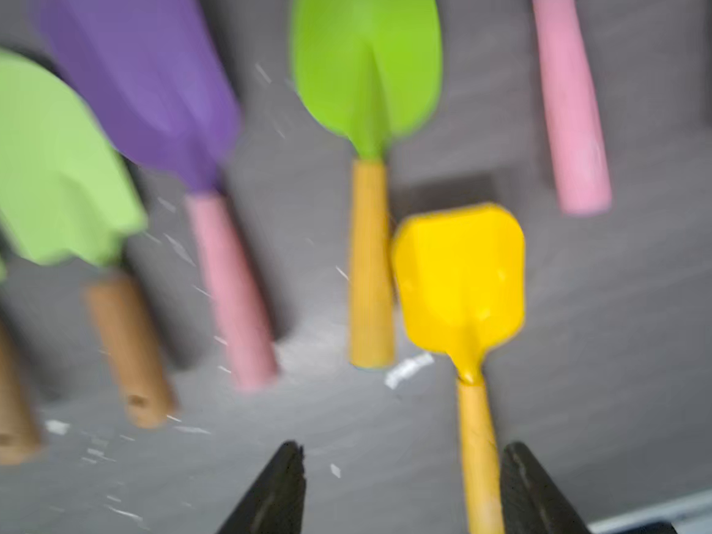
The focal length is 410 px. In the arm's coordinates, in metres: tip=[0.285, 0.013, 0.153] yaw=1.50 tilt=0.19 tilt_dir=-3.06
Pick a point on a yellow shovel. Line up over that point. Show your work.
Yellow shovel: at (459, 274)
Going straight down, the gripper lands at: (419, 269)
Error right in the image ≈ 0.020 m
Error up in the image ≈ -0.003 m
Image right, in the arm's axes = (cos(yaw), sin(yaw)) = (cos(1.50), sin(1.50)) = (0.071, 0.997)
Image up, in the arm's axes = (-sin(yaw), cos(yaw)) = (-0.997, 0.071)
Move = error right × image right + error up × image up = 0.020 × (0.071, 0.997) + (-0.003) × (-0.997, 0.071) = (0.004, 0.020) m
New position = tip + move = (0.285, 0.013) + (0.004, 0.020) = (0.289, 0.033) m
Length of the move = √(0.004² + 0.020²) = 0.02040 m
Lined up already (within 0.02 m)? 0.02040 ≥ 0.02, so no
